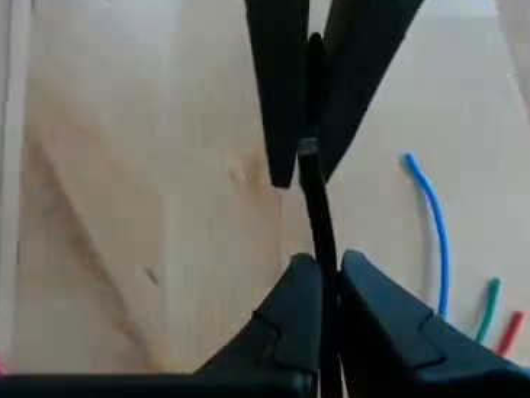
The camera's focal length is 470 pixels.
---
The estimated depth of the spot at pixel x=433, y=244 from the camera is 15.6 cm.
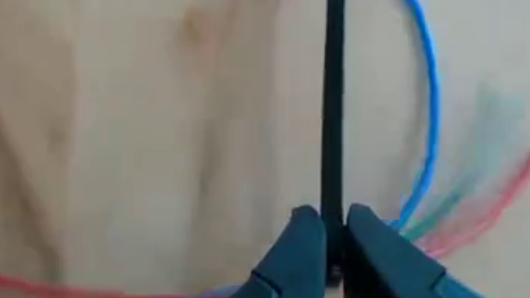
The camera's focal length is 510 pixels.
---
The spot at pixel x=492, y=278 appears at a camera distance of 12.4 cm.
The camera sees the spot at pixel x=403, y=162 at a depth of 13.0 cm.
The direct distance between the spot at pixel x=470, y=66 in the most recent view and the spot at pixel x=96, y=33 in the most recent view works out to 10.1 cm.
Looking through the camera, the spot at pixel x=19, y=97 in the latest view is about 13.1 cm away.
